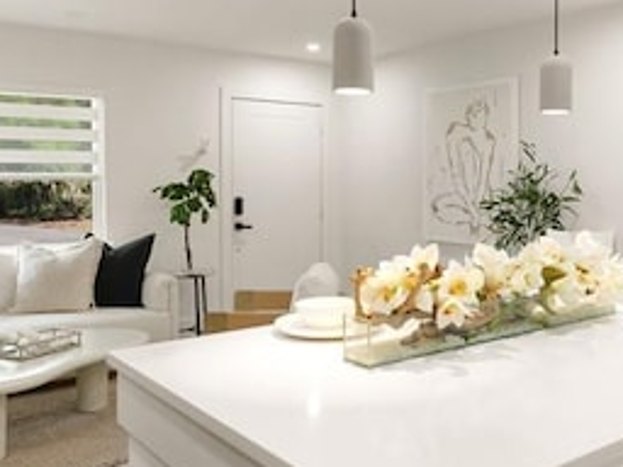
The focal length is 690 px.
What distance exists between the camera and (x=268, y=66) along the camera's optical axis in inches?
248

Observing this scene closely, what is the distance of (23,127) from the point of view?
18.0 feet

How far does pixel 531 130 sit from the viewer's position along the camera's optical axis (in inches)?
188

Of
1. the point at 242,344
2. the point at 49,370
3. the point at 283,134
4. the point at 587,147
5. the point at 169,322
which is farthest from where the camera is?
the point at 283,134

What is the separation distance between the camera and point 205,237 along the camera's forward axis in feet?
20.2

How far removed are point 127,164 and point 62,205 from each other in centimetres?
57

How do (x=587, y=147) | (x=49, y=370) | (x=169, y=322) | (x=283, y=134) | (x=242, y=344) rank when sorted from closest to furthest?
1. (x=242, y=344)
2. (x=49, y=370)
3. (x=587, y=147)
4. (x=169, y=322)
5. (x=283, y=134)

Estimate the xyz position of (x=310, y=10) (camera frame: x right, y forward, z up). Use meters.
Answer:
(0.02, 4.57, 1.50)

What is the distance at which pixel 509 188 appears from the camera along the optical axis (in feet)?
15.8

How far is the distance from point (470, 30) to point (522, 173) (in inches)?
47.8

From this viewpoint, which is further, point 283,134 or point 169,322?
point 283,134

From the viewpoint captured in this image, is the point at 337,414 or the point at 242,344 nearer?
the point at 337,414

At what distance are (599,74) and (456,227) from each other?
1694mm

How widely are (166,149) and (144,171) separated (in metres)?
0.26

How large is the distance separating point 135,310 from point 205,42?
86.6 inches

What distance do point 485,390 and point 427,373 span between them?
166 mm

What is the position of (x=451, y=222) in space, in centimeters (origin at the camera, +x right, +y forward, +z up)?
(115, 545, 10)

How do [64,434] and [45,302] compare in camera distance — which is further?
[45,302]

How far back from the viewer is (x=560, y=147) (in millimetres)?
4541

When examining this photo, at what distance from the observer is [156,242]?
5.95 metres

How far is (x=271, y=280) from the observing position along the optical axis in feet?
21.2

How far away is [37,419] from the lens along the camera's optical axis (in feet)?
13.9

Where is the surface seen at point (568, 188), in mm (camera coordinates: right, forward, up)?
(1760, 4479, 309)
